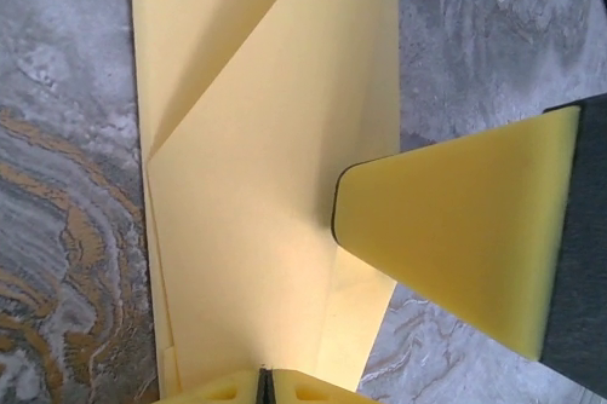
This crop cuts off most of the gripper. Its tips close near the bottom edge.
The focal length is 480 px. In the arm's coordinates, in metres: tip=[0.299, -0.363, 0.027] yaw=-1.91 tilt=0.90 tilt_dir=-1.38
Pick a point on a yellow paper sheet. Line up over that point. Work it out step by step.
Yellow paper sheet: at (268, 26)
Spot straight below the gripper: (227, 381)
Offset right in the image ≈ 0.009 m
Offset up in the image ≈ 0.076 m
Image right, in the arm's axes = (cos(yaw), sin(yaw)) = (cos(-1.91), sin(-1.91)) = (-0.333, -0.943)
Image up, in the arm's axes = (-sin(yaw), cos(yaw)) = (0.943, -0.333)
Move = offset right × image right + offset up × image up = 0.009 × (-0.333, -0.943) + 0.076 × (0.943, -0.333) = (0.069, -0.034) m
New position = tip + move = (0.299, -0.363) + (0.069, -0.034) = (0.368, -0.397) m
Length of the move = √(0.069² + (-0.034)²) = 0.077 m
Lined up already (within 0.02 m)? 0.077 ≥ 0.02, so no
